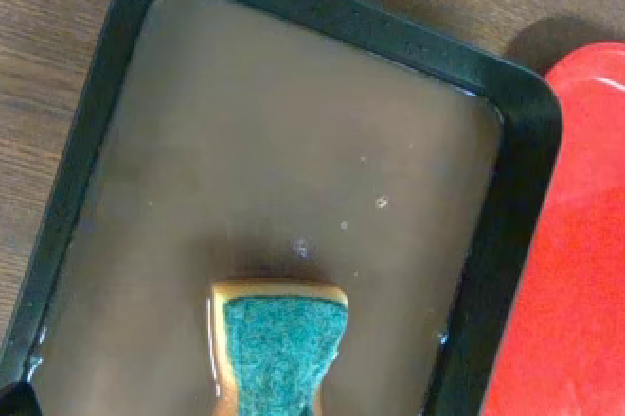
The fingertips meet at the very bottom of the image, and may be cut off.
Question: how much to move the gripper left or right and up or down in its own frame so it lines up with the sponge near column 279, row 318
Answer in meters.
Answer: Left 0.028 m, down 0.079 m

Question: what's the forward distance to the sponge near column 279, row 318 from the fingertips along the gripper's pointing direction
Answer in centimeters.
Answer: Approx. 12.7 cm

